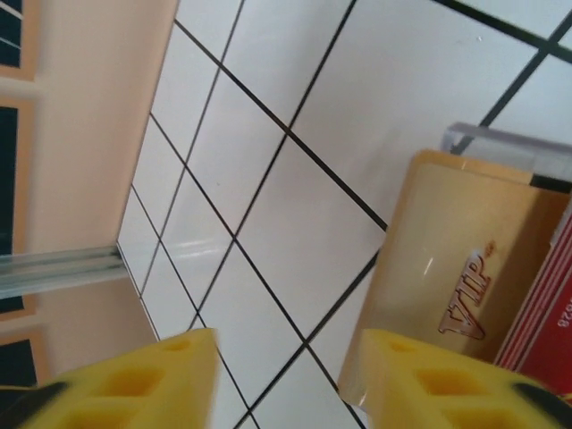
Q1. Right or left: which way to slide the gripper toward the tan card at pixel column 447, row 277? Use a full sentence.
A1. Relative to my fingers, the tan card at pixel column 447, row 277 is on my right.

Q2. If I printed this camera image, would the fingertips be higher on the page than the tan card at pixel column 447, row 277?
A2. No.

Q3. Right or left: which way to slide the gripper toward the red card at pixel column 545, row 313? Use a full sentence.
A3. Relative to my fingers, the red card at pixel column 545, row 313 is on my right.

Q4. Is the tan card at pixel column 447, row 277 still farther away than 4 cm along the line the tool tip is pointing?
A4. no

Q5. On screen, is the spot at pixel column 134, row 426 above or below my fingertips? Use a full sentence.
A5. The spot at pixel column 134, row 426 appears below the fingertips in the image.

